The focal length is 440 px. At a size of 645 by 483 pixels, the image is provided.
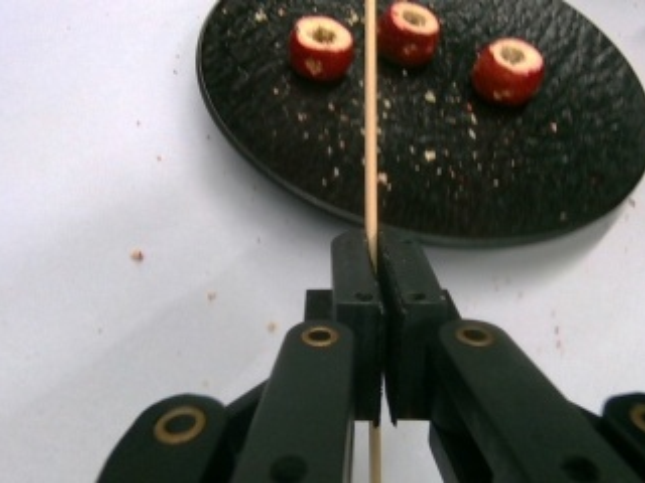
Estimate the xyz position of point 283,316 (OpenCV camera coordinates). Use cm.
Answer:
(-1.4, 2.6, 15.3)

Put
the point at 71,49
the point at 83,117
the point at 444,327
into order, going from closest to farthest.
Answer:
the point at 444,327
the point at 83,117
the point at 71,49

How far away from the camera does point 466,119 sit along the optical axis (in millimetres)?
202

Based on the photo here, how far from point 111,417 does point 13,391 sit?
0.032 meters

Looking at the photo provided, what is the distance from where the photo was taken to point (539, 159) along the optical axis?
18.8 cm

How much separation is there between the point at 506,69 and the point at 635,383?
137 millimetres

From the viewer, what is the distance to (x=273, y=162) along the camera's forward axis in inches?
6.33

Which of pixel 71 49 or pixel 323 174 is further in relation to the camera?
pixel 71 49

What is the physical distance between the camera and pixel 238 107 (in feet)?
0.581

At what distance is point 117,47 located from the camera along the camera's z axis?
0.726 ft

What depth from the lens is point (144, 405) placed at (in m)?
0.134

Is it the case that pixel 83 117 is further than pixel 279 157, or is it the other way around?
pixel 83 117

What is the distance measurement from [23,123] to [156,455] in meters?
0.193

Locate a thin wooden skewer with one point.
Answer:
(367,121)

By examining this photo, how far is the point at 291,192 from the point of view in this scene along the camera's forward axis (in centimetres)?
15.2

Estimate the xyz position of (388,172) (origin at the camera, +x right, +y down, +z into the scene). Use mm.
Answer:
(26, -28, 176)

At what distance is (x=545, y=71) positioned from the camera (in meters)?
0.222

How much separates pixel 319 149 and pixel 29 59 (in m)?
0.153
